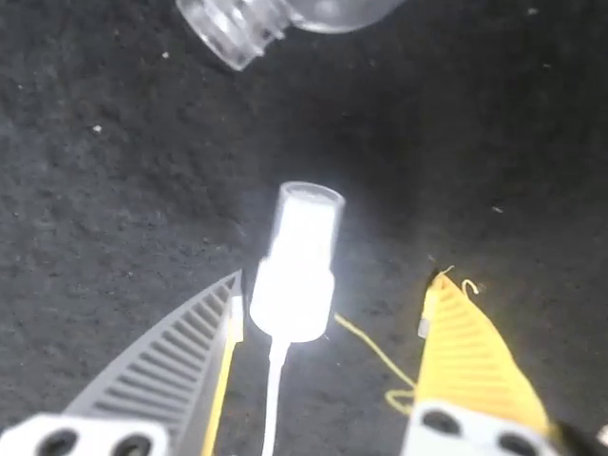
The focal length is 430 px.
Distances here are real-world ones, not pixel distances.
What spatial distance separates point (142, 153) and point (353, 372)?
108mm

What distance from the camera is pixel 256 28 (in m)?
0.112

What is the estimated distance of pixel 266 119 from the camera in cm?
12.6

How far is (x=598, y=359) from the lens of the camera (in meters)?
0.158

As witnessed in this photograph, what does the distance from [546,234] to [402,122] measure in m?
0.061

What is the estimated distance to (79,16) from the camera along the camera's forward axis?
11.7cm

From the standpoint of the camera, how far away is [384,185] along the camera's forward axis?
13.3cm

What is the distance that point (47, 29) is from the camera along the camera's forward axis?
0.119m

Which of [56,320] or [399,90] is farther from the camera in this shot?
[56,320]

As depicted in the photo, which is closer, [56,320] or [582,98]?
[582,98]

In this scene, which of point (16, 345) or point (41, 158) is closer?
point (41, 158)

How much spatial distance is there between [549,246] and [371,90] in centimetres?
7.8

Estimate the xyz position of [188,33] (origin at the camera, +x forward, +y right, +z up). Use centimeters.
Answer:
(11.7, -2.8, 5.1)

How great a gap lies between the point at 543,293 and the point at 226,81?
4.89 inches

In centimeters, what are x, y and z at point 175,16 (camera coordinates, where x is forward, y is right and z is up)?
(11.6, -3.1, 5.5)

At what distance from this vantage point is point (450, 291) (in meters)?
0.121

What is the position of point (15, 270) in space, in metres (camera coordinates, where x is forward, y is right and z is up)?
(0.150, -0.096, -0.017)

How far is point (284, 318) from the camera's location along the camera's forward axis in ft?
0.385

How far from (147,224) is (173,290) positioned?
2.5cm

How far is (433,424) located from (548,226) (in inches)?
3.47

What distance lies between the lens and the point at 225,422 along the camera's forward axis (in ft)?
0.570
